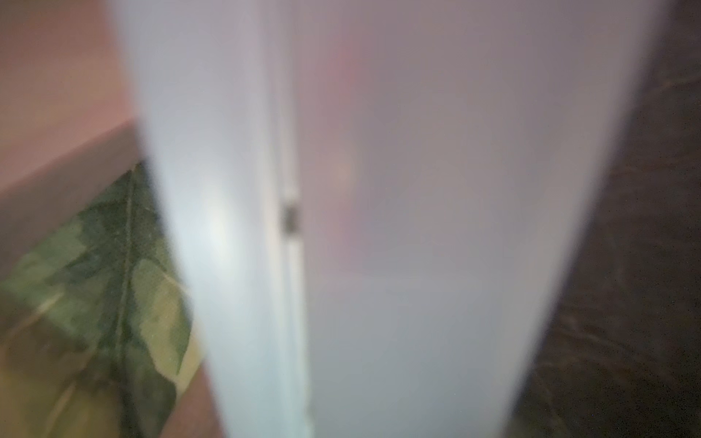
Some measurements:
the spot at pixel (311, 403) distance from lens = 0.09 m
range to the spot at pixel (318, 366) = 0.09 m
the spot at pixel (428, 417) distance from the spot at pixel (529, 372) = 0.04 m
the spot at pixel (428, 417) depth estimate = 0.09 m
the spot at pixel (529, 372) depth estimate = 0.08 m
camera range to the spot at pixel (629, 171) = 0.07 m
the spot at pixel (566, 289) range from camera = 0.07 m
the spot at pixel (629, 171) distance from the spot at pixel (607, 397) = 0.06 m
